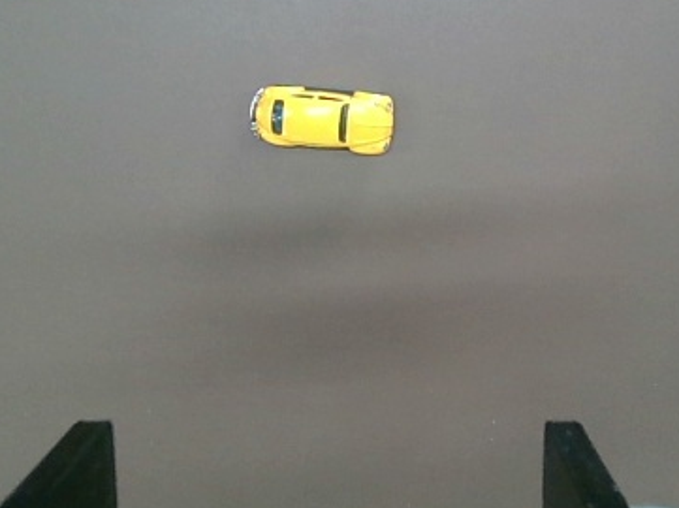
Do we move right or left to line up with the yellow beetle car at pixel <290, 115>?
left
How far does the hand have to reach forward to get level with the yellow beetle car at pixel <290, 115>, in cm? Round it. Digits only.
40
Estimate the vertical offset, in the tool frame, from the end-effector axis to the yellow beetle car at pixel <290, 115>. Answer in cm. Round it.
up by 6
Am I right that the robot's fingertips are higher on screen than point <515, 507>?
yes
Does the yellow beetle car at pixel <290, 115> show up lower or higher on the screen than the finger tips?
higher
